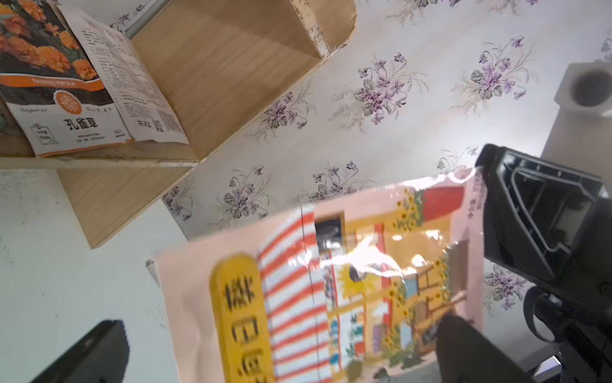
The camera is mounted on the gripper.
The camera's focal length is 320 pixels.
**Question:** Is the spot at pixel (57,156) more distant from the camera than 50 cm?
**Answer:** No

**Question:** How far is the spot at pixel (358,52) from me, looking through this camera? Answer in cm. Just the number.
**Answer:** 67.2

**Question:** What's the z-distance of the spot at pixel (213,67) from the camera? Answer in cm. Just the number.
**Answer:** 40.8

**Question:** hey which is further back, the spot at pixel (191,58) or the spot at pixel (13,63)
**Answer:** spot at pixel (191,58)

**Question:** How far is the spot at pixel (192,123) from me, looking through this camera? Answer in cm. Just the number.
**Answer:** 42.0

**Question:** Estimate how far the spot at pixel (13,63) lies from the spot at pixel (57,156) in the physical scene. Answer in cm. Just the number.
**Answer:** 8.2

**Question:** What's the depth to the spot at pixel (508,370)? Answer in cm. Just the number.
**Answer:** 8.0

